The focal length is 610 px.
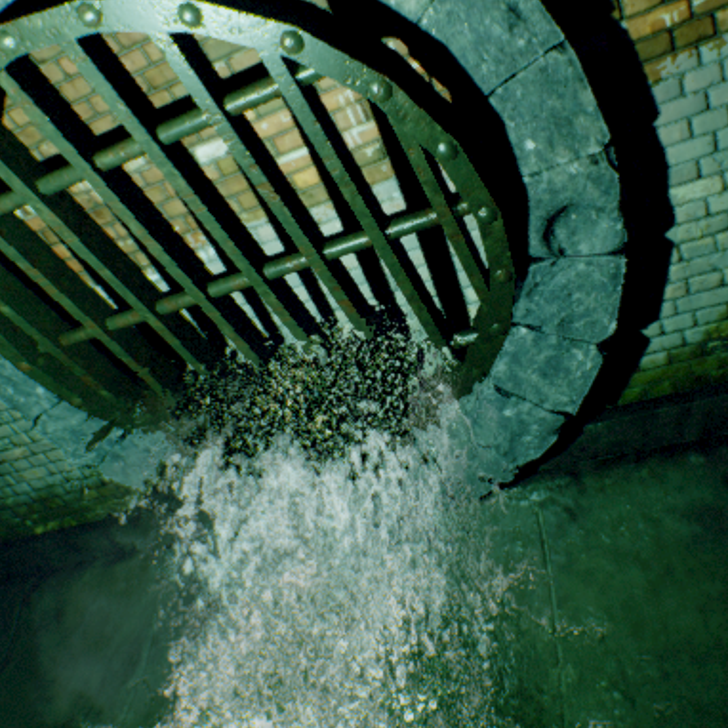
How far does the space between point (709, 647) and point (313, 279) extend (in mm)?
2424

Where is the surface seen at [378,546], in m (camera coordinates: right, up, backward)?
(0.10, -1.01, -3.66)

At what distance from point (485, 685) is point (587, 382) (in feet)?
4.83

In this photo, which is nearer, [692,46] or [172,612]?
[692,46]

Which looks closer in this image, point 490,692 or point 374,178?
point 374,178

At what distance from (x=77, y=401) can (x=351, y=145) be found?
1.99m

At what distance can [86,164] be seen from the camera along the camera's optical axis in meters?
2.37

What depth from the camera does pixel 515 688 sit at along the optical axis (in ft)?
9.52

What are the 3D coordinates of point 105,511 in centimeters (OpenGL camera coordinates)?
(-175, -97, -459)

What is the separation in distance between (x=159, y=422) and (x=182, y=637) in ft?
4.48

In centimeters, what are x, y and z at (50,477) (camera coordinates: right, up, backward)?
(-208, -72, -449)

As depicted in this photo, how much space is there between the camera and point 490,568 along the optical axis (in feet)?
10.8

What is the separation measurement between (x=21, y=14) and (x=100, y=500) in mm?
3311

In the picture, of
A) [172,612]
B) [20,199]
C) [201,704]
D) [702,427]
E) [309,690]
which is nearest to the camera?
[20,199]

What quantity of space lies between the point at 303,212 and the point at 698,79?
1.69 meters

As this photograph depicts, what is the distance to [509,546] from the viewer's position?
3.29 metres

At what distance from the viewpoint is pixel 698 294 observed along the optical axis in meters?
2.72

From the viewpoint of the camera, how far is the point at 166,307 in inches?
117

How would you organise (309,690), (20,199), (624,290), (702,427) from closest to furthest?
(20,199) → (624,290) → (702,427) → (309,690)

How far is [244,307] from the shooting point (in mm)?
3323

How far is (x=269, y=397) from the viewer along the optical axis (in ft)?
11.2

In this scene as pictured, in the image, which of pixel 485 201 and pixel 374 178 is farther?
pixel 374 178

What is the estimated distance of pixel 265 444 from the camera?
367cm
